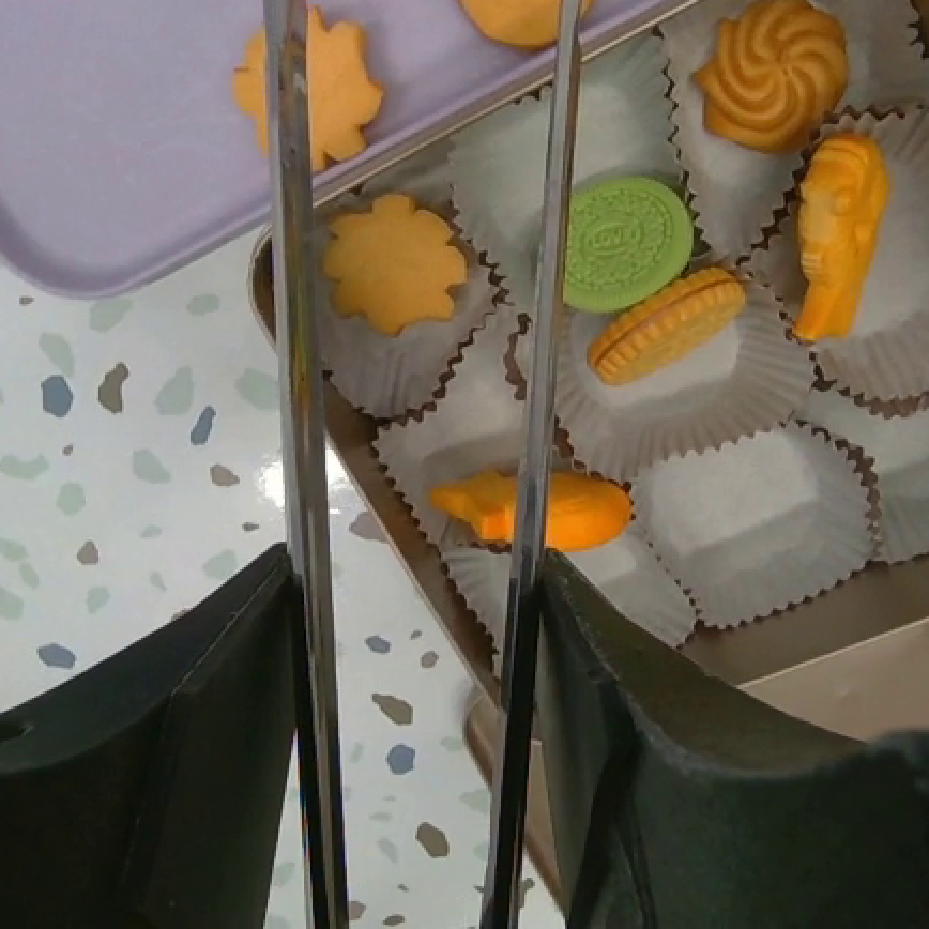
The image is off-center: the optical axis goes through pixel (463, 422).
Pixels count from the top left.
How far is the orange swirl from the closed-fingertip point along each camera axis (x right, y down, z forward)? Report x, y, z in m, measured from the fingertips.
[0.095, -0.121, 0.081]
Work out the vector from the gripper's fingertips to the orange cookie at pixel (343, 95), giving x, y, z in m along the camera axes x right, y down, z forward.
[-0.026, -0.118, 0.089]
